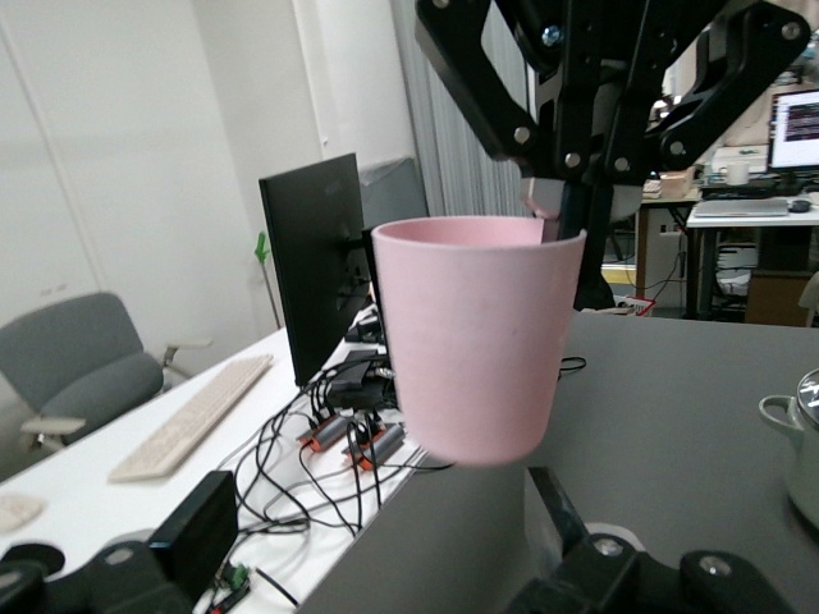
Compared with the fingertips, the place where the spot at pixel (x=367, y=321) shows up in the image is higher.
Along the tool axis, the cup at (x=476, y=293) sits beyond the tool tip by 2.5 centimetres.
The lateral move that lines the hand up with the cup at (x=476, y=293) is 3.3 centimetres right.
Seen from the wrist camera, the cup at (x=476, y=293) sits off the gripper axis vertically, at 6.7 centimetres up.
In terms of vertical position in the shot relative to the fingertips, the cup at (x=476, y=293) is further up.
